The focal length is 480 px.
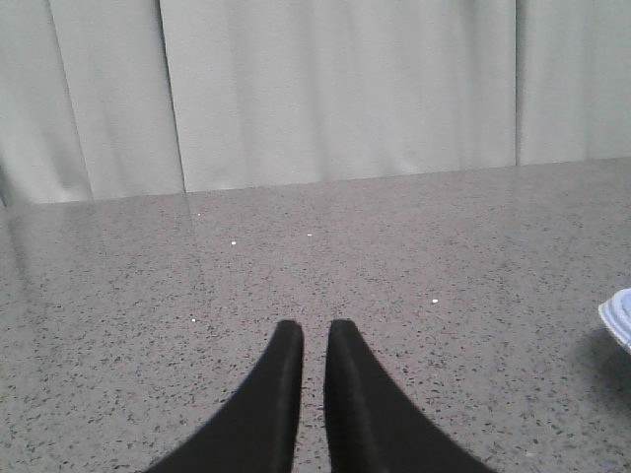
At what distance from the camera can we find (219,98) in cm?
60.1

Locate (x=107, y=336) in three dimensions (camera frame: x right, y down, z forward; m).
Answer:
(-0.138, 0.079, 0.323)

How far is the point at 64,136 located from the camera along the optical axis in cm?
61.6

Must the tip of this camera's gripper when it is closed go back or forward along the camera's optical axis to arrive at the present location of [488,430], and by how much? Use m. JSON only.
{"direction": "forward", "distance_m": 0.105}

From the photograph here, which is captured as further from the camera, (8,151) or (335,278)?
(8,151)

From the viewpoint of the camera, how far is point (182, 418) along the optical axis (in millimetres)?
245

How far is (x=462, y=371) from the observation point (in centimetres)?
26.1

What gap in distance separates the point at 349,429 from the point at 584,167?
0.631 meters

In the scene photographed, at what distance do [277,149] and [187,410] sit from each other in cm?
42.4

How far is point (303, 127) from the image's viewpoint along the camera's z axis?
0.624 metres

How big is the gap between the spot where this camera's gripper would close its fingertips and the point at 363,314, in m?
0.211

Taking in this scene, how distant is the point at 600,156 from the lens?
0.657 m

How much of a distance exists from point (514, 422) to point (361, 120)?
0.467 metres

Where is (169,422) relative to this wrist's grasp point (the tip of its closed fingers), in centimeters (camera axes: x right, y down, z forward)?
(-7.3, 6.9, 12.7)

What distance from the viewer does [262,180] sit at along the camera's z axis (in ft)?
2.103

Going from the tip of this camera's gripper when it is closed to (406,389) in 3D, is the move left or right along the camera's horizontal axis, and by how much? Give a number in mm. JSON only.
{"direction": "right", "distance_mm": 47}

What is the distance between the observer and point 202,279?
39.2 cm

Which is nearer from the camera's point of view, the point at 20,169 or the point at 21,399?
the point at 21,399

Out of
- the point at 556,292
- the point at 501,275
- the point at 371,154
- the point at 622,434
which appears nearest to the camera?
the point at 622,434

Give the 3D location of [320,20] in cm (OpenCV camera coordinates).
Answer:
(0.6, -24.2, 60.1)

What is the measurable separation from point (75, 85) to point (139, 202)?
6.25 inches

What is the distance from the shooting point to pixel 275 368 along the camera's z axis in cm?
8.8

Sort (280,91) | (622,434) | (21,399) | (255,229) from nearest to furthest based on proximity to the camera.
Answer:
(622,434), (21,399), (255,229), (280,91)

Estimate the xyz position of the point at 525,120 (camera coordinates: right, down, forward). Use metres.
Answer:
(0.269, -0.123, 0.627)

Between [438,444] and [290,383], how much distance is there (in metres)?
0.026

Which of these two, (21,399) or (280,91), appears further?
(280,91)

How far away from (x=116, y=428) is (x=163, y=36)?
0.471 metres
